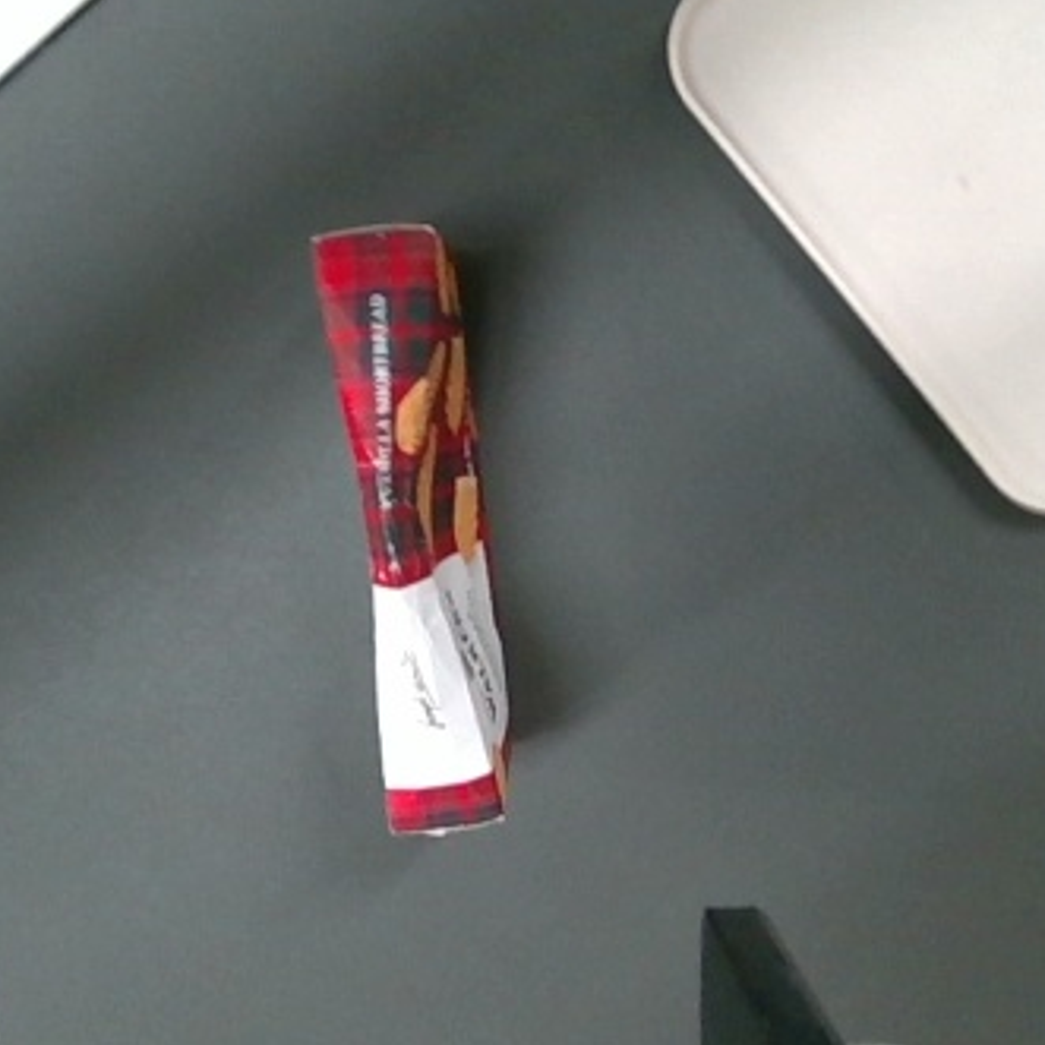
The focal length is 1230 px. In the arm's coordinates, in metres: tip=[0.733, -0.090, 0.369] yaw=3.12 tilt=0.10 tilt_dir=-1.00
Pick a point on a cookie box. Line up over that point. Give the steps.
Cookie box: pixel (424, 528)
Going straight down, the gripper lands at: (430, 624)
Offset right in the picture ≈ -0.003 m
Offset up in the picture ≈ 0.032 m
Picture right, in the arm's axes = (cos(yaw), sin(yaw)) = (cos(3.12), sin(3.12)) = (-1.000, 0.022)
Picture up, in the arm's axes = (-sin(yaw), cos(yaw)) = (-0.022, -1.000)
Move = offset right · picture right + offset up · picture up = -0.003 · (-1.000, 0.022) + 0.032 · (-0.022, -1.000) = (0.002, -0.032) m
Goal = tip + move = (0.733, -0.090) + (0.002, -0.032) = (0.735, -0.122) m
Distance to move = √(0.002² + (-0.032)²) = 0.032 m
Lined up before moving (within 0.02 m)? 0.032 ≥ 0.02, so no
